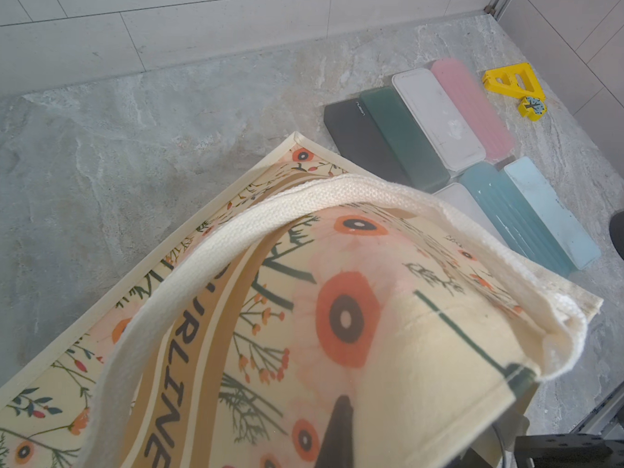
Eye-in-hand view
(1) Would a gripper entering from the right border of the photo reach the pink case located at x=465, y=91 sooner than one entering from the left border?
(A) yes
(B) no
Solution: (A)
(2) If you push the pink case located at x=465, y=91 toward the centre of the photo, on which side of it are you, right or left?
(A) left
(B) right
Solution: (B)
